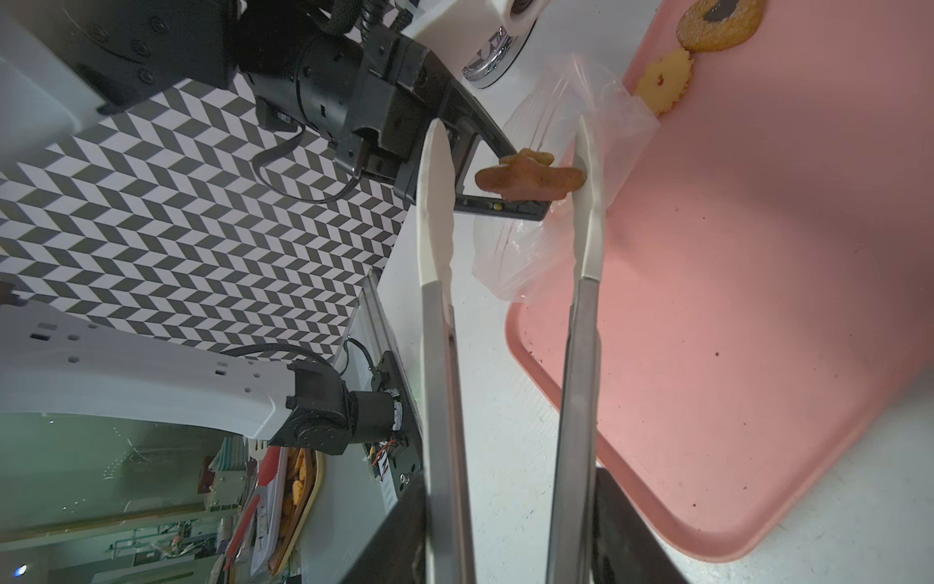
In the photo, the pink tray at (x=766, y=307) is found to the right of the gripper.
Moving straight along its axis, the tool tip reaches the level of the pink tray after 9 centimetres.
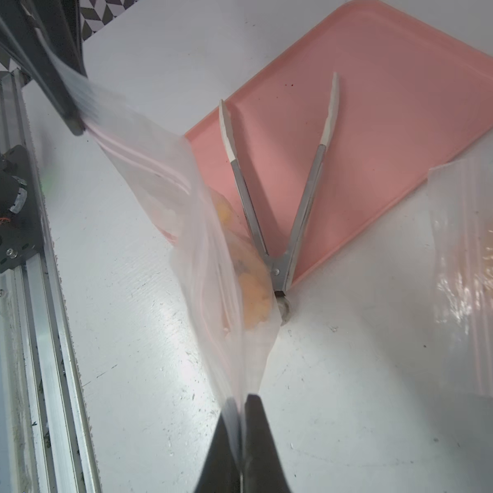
In the photo, the pink tray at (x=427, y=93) is found to the right of the gripper.
Moving straight along its axis, the tool tip reaches the level of the pink tray after 26 centimetres.
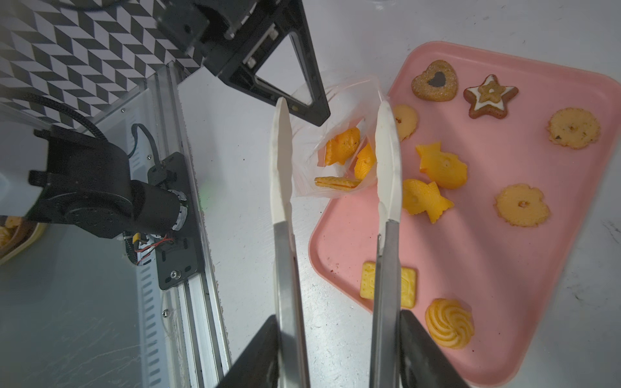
In the photo, the pink tray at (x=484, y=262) is found to the right of the gripper.
Moving straight along its axis, the tool tip reaches the level of the pink tray after 10 centimetres.
